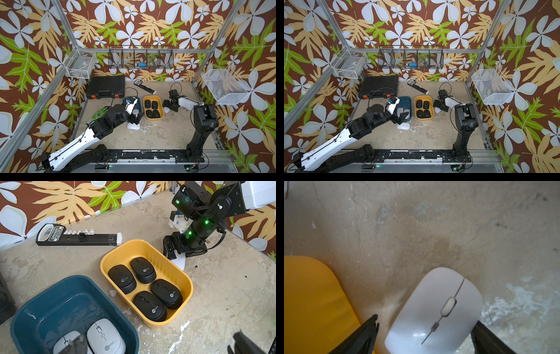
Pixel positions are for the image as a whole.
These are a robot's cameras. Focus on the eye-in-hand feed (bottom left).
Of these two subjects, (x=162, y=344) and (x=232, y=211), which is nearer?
(x=232, y=211)

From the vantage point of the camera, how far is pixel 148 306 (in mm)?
391

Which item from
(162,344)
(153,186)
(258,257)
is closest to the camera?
(162,344)

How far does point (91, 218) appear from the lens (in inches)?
26.42

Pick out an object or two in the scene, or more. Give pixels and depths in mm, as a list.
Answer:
- blue bin [61, 303]: 424 mm
- yellow bin [159, 258]: 465 mm

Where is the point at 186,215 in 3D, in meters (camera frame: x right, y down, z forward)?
(0.123, -0.122, 0.354)

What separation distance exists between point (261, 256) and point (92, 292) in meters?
0.631

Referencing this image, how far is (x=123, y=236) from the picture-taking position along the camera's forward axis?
584mm

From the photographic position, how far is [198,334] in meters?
0.376

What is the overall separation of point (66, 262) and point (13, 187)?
0.242 metres

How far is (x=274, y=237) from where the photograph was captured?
1.743 ft

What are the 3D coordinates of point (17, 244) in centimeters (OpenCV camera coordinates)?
(-39.2, -7.4, 57.2)

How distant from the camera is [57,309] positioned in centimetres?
41.9

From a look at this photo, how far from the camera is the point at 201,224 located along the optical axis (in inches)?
13.17

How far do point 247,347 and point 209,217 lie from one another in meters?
0.271

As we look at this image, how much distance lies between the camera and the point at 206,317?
15.78 inches

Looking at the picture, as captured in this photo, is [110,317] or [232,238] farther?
[232,238]

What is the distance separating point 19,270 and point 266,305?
74.6 cm
